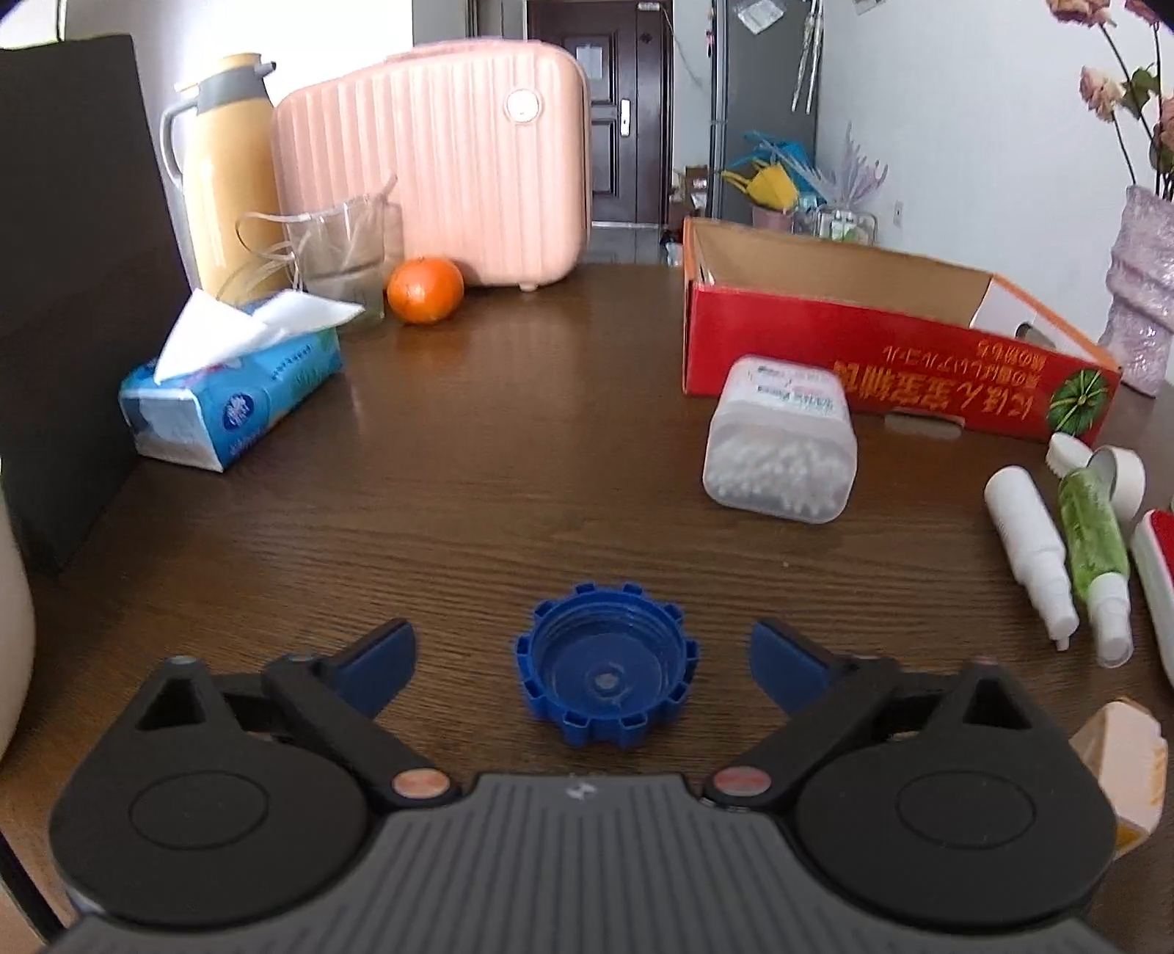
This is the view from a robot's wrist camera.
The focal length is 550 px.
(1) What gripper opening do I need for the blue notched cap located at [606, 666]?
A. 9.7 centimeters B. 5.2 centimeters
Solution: B
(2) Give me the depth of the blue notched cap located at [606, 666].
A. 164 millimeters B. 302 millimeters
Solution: A
